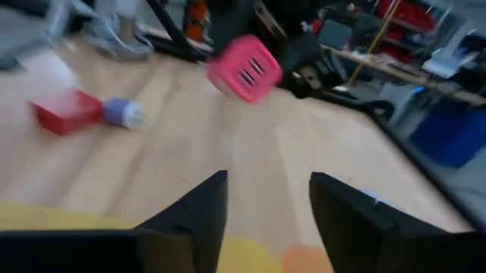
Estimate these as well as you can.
- How much up or down, in tool terms, separates the jaws' aim from the pink block seen at x=244, y=68, in centimeters?
- Up: 4.3 centimetres.
- Looking at the image, is the pink block seen at x=244, y=68 situated on the gripper's left or right?
- Left.
- how far is the pink block seen at x=244, y=68 in front of gripper along the direction its pointing
I need it in centimeters.
- 5.8 centimetres.
